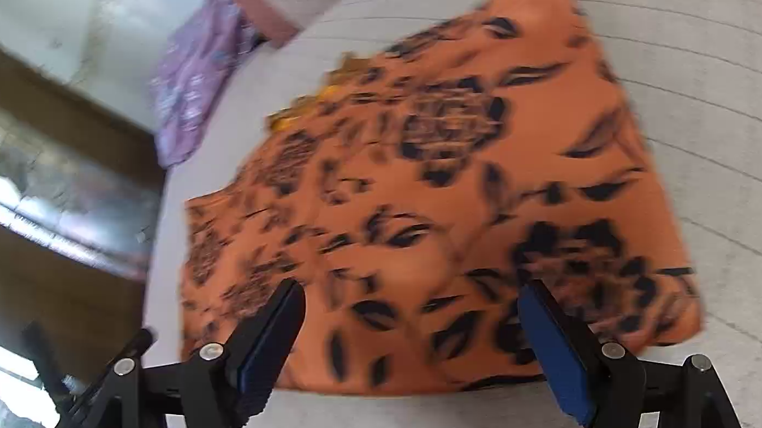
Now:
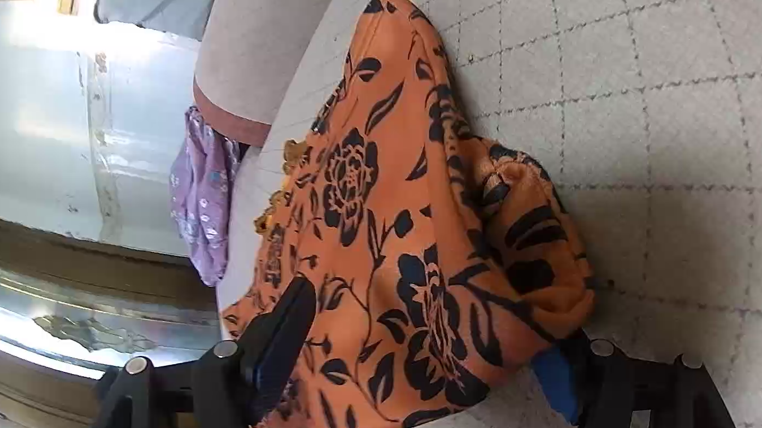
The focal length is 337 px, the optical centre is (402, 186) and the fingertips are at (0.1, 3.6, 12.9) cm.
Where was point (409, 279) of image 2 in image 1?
[534, 246]
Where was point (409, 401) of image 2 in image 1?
[490, 364]
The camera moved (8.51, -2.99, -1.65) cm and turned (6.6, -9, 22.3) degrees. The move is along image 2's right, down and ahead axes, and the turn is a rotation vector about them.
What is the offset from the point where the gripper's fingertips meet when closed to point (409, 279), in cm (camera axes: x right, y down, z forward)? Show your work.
In image 1: (534, 246)
Lens distortion: small
Corrected for the turn = (534, 246) rotated by (-6.6, 9, -22.3) degrees = (624, 221)
Parallax in x = 624 - 409 = 215 px
Pixels from centre = 624 - 402 = 222 px
Depth = (focal length × move right - pixels from centre × move ahead) / parallax = (337 × 8.51 - 222 × (-1.65)) / 215 = (2867.87 - (-366.3)) / 215 = 3234.17 / 215 = 15.0 cm
Right of the camera = (x - centre x) × depth / focal length = (409 - 402) × 15.0 / 337 = 0.3 cm
Down from the camera = (y - centre y) × depth / focal length = (279 - 186) × 15.0 / 337 = 4.1 cm
From the fingertips = (right, down, depth) - fingertips = (0.3, 4.1, 15.0) - (0.1, 3.6, 12.9) = (0.2, 0.5, 2.1) cm
Between the fingers? no
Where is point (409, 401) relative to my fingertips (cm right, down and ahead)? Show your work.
In image 1: (490, 364)
Lens distortion: too large to triangulate
Depth ≈ 12.4 cm
Right of the camera ≈ 0.3 cm
Down from the camera ≈ 9.3 cm
From the fingertips = (right, down, depth) - fingertips = (0.3, 9.3, 12.4) - (0.1, 3.6, 12.9) = (0.2, 5.7, -0.5) cm
Between the fingers? no
